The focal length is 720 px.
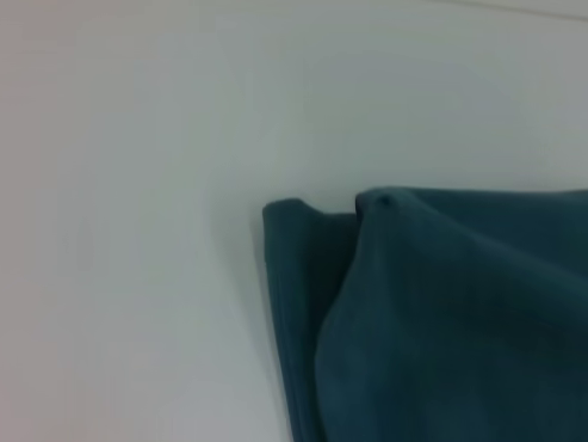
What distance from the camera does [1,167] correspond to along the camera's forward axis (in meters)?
0.230

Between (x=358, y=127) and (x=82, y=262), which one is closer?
(x=82, y=262)

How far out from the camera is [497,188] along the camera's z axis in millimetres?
292

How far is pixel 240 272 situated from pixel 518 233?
112mm

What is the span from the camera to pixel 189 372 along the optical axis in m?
0.213

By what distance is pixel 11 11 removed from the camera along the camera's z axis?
26.7cm

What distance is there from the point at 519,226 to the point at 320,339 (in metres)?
0.101

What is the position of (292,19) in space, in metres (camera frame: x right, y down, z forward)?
(-0.001, -0.084, 0.309)

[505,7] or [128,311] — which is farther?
[505,7]

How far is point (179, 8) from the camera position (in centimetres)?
29.4

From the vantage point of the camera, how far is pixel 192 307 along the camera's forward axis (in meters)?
0.225

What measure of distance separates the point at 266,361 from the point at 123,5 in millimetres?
153

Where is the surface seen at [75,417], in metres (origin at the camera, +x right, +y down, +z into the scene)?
(-0.059, 0.053, 0.195)

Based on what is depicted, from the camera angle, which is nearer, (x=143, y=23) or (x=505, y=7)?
(x=143, y=23)

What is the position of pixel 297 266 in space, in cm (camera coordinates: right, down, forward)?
(0.1, 1.5, 23.8)

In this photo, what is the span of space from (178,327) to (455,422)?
0.300 feet

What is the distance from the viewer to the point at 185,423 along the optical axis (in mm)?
205

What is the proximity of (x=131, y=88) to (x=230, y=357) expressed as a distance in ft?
0.352

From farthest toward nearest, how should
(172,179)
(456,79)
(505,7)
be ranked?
(505,7) → (456,79) → (172,179)

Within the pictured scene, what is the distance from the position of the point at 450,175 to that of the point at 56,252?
0.152 meters

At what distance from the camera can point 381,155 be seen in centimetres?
28.2

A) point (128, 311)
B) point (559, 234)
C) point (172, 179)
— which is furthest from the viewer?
point (559, 234)

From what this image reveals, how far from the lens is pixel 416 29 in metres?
0.331
